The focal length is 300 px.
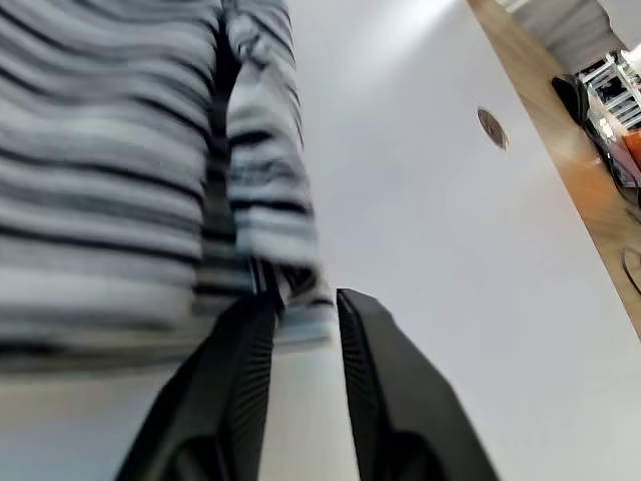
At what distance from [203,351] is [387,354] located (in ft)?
0.14

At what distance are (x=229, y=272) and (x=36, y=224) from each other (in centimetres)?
5.0

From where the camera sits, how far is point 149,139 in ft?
0.31

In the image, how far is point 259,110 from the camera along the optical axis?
105 mm

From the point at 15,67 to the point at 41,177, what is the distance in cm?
4.4

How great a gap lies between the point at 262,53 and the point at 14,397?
0.13m

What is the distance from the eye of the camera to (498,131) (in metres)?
0.29

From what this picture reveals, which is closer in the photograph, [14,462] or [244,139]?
[14,462]

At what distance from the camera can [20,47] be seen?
0.307 ft

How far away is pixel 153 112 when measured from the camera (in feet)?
0.32

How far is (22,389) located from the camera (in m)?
0.07

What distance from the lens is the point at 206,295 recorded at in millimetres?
93

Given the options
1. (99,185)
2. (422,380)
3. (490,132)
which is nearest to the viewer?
(422,380)

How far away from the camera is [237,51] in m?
0.12

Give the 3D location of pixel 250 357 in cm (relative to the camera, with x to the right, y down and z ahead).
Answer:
(-1.5, 2.2, 7.0)

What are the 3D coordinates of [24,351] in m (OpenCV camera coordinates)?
(-0.069, 0.021, 0.070)

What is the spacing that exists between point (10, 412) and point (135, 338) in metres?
0.03

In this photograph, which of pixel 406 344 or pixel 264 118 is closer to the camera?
pixel 406 344

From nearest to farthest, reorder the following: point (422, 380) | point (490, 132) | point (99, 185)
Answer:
point (422, 380) < point (99, 185) < point (490, 132)

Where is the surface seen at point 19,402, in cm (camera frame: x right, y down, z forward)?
(-6.7, 3.1, 6.7)

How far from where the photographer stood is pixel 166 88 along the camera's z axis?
10.2 cm

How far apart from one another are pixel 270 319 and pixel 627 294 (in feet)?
1.36
